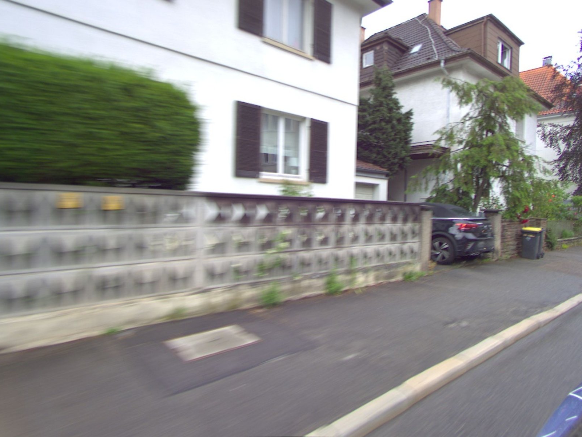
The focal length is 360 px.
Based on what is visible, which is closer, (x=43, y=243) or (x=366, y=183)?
(x=43, y=243)

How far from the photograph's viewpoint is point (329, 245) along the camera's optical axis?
5.85 meters

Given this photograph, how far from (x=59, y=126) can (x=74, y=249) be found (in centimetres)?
111

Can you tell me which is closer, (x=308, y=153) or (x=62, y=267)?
(x=62, y=267)

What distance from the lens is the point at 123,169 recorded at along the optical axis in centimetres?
375

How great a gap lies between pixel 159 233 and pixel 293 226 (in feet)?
6.38

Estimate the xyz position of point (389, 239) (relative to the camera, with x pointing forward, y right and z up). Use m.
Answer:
(6.90, 1.89, -0.38)

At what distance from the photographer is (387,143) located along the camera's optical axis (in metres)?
14.0

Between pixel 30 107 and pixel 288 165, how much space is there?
7.00 m

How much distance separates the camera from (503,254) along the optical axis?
10391 millimetres

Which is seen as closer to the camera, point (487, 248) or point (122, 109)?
point (122, 109)

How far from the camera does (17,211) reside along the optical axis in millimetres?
3202

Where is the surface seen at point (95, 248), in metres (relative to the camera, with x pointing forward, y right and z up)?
(3.64, -1.97, -0.29)

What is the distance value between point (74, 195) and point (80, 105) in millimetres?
817

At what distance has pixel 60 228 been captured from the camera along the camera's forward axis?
3.44 meters

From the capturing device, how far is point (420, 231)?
7571 mm

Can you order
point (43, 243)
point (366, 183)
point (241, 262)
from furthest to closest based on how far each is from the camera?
point (366, 183) → point (241, 262) → point (43, 243)

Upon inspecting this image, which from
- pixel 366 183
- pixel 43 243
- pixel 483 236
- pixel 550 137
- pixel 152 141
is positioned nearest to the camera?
pixel 43 243

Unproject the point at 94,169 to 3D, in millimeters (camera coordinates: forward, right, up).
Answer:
(3569, -1942, 465)

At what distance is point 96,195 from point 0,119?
37.8 inches

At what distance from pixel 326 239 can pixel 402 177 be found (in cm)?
1231

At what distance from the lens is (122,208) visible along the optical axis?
14.6 feet

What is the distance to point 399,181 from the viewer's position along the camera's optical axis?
17.0 m
